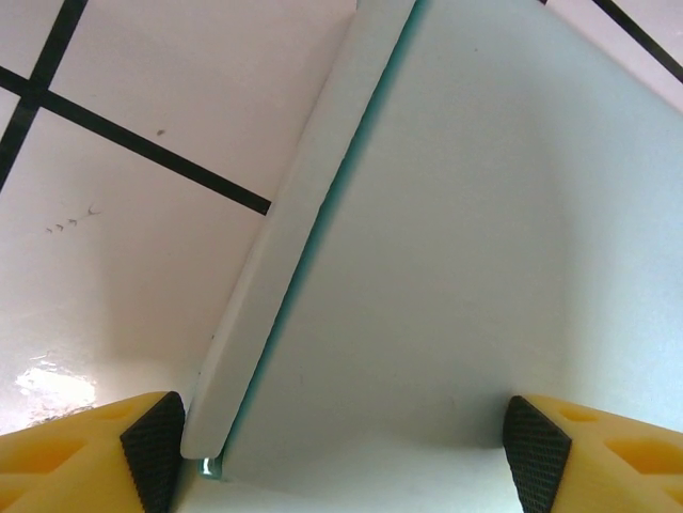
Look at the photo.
Q: I'd like the distance from the camera to the side wall @ x=295, y=257. Answer in m.
A: 0.092
Q: Which would the camera see as farther away: point x=558, y=220 or point x=329, y=363?
A: point x=558, y=220
Q: Looking at this photo, what's the depth of point x=177, y=397? Answer in m.
A: 0.091
Q: How far from the camera would you say point x=447, y=108 is? Answer in m.
A: 0.105
Q: Depth reading at point x=21, y=372? Answer in m.
A: 0.101
Q: How far from the camera would you say point x=156, y=494 is? Answer in m.
A: 0.081
Q: Give me the depth of point x=313, y=412. Answer in m.
A: 0.089
